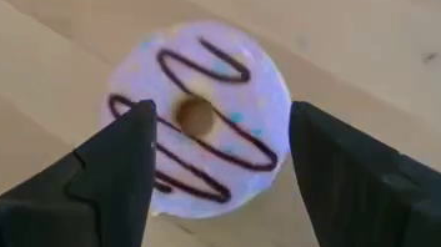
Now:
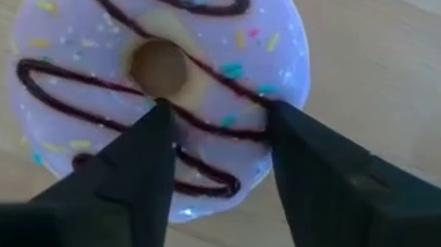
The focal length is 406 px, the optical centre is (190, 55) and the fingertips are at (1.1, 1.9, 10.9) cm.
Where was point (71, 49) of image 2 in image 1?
[141, 93]
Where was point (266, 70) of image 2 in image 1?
[257, 119]
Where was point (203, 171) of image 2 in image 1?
[206, 181]
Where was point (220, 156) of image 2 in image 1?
[219, 172]
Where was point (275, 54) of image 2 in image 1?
[264, 109]
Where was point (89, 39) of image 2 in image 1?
[152, 88]
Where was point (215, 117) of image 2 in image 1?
[221, 146]
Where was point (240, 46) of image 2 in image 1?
[242, 103]
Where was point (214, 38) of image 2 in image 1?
[227, 96]
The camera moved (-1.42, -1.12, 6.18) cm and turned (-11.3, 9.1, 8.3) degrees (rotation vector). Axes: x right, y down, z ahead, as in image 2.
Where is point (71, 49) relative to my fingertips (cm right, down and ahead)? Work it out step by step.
Same point in image 1: (141, 93)
Lens distortion: small
Corrected for the turn = (141, 93) rotated by (11.3, -9.1, -8.3) degrees = (74, 24)
Shift in y = 24 - 49 = -25 px
Pixels from centre = 24 - 55 = -31 px
Depth = (focal length * move down - pixels from centre * move ahead) / shift = (406 * (-1.12) - (-31) * 6.18) / (-25) = (-454.72 - (-191.58)) / (-25) = -263.14 / (-25) = 10.5 cm
Right of the camera = (x - centre x) * depth / focal length = (71 - 190) * 10.5 / 406 = -3.1 cm
Down from the camera = (y - centre y) * depth / focal length = (49 - 55) * 10.5 / 406 = -0.2 cm
From the fingertips = (right, down, depth) - fingertips = (-3.1, -0.2, 10.5) - (1.1, 1.9, 10.9) = (-4.2, -2.1, -0.4) cm
Would closing now pinch that exact spot? no
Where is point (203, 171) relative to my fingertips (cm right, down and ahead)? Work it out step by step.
Same point in image 1: (206, 181)
Lens distortion: small
Corrected for the turn = (206, 181) rotated by (11.3, -9.1, -8.3) degrees = (154, 99)
Shift in y = 99 - 171 = -72 px
Pixels from centre = 99 - 55 = 44 px
Depth = (focal length * move down - pixels from centre * move ahead) / shift = (406 * (-1.12) - 44 * 6.18) / (-72) = (-454.72 - 271.92) / (-72) = -726.64 / (-72) = 10.1 cm
Right of the camera = (x - centre x) * depth / focal length = (203 - 190) * 10.1 / 406 = 0.3 cm
Down from the camera = (y - centre y) * depth / focal length = (171 - 55) * 10.1 / 406 = 2.9 cm
From the fingertips = (right, down, depth) - fingertips = (0.3, 2.9, 10.1) - (1.1, 1.9, 10.9) = (-0.8, 1.0, -0.8) cm
Would closing now pinch that exact spot? yes
